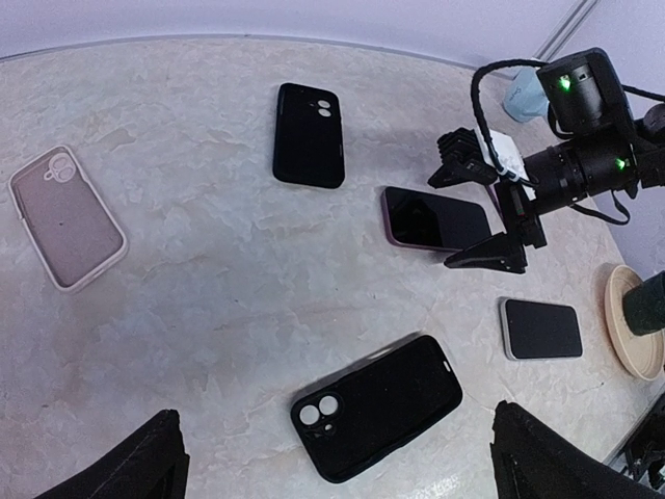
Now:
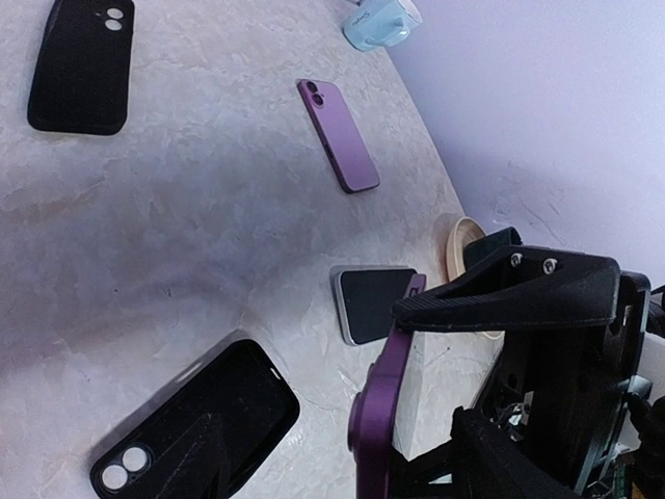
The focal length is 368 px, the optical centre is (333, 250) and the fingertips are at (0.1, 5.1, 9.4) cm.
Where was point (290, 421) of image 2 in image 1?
[452, 406]
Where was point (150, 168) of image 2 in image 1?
[362, 213]
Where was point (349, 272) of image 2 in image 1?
[513, 301]
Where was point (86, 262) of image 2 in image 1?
[317, 268]
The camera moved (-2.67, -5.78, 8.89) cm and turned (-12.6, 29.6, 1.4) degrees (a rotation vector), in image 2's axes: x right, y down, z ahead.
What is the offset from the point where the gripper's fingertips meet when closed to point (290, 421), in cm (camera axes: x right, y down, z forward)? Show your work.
In image 1: (452, 406)
Lens distortion: significant, but it mostly cancels in the depth
With the camera's turn undone = (452, 406) rotated by (12.6, -29.6, -1.4) degrees = (257, 313)
Parallax in y = 313 − 421 = -108 px
Pixels from centre = 313 − 250 = 63 px
Depth = (focal length × move down − pixels from centre × move ahead) / parallax = (368 × (-5.78) − 63 × 8.89) / (-108) = (-2127.04 − 560.07) / (-108) = -2687.11 / (-108) = 24.9 cm
Right of the camera ≈ -3.2 cm
Down from the camera ≈ 12.6 cm
Offset = (right, down, depth) − fingertips = (-3.2, 12.6, 24.9) − (0.1, 5.1, 9.4) = (-3.3, 7.5, 15.5) cm
Would closing now pinch that exact spot? no
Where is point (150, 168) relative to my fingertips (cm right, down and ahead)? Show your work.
In image 1: (362, 213)
Lens distortion: too large to triangulate
Depth ≈ 23.8 cm
Right of the camera ≈ -13.2 cm
Down from the camera ≈ -5.9 cm
Offset = (right, down, depth) − fingertips = (-13.2, -5.9, 23.8) − (0.1, 5.1, 9.4) = (-13.3, -11.0, 14.4) cm
Would closing now pinch that exact spot? no
